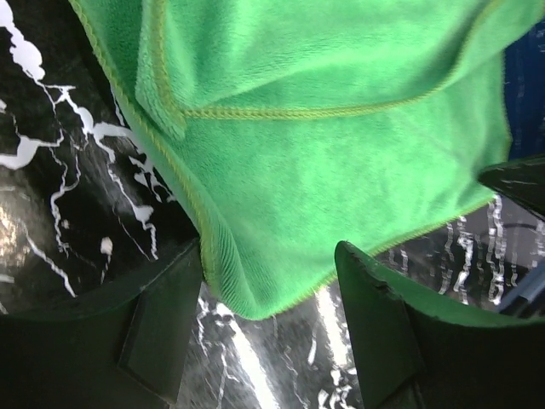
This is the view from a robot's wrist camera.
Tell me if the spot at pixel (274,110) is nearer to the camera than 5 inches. No
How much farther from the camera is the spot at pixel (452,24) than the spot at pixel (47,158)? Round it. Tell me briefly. 3 inches more distance.
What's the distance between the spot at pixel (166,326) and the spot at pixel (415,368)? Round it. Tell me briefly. approx 3 inches
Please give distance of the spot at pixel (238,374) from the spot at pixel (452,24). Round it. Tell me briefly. My estimate is 10 inches.
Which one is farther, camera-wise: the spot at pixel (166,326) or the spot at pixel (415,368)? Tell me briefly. The spot at pixel (166,326) is further away.
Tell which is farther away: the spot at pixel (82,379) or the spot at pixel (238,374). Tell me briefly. The spot at pixel (238,374) is further.
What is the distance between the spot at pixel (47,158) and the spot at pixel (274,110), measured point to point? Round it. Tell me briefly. 4 inches
